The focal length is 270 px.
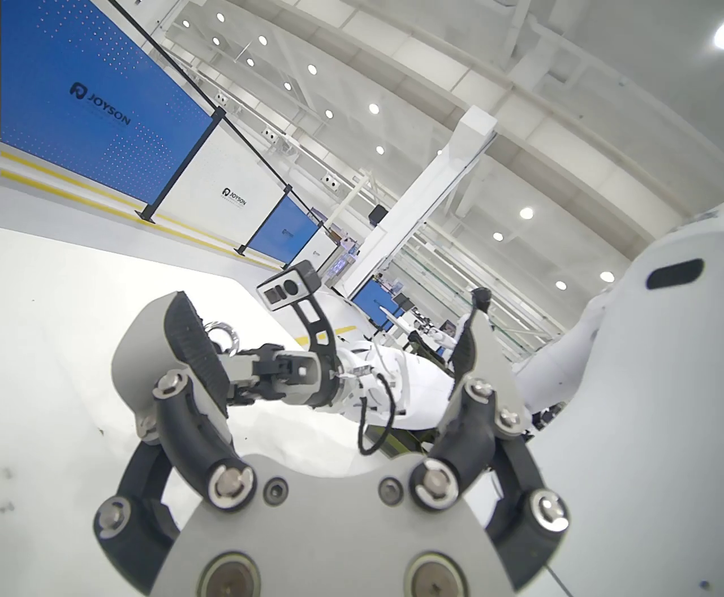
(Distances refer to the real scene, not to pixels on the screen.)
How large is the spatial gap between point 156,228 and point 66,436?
2.557 m

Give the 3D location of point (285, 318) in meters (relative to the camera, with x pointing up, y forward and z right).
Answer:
(-0.178, 2.887, -0.613)

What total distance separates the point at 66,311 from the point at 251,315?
0.423 metres

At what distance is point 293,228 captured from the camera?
4289 millimetres

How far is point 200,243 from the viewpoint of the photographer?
2.748m

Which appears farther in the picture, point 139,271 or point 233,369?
point 139,271

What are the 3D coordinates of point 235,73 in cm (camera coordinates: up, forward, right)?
(540.9, 608.2, -254.6)

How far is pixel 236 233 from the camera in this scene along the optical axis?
11.234 ft

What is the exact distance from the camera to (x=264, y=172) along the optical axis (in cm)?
304.3

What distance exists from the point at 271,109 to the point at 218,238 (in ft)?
15.290

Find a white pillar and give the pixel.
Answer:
(418, 197)

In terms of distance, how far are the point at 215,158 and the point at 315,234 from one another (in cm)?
259.1

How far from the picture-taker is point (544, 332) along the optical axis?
5.789 meters

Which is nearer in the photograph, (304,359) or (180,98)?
(304,359)

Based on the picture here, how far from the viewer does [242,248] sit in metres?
3.679

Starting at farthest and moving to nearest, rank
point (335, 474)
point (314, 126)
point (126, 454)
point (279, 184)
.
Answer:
point (314, 126)
point (279, 184)
point (335, 474)
point (126, 454)

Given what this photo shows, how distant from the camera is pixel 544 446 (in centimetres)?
26.4

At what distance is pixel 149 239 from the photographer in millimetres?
2027
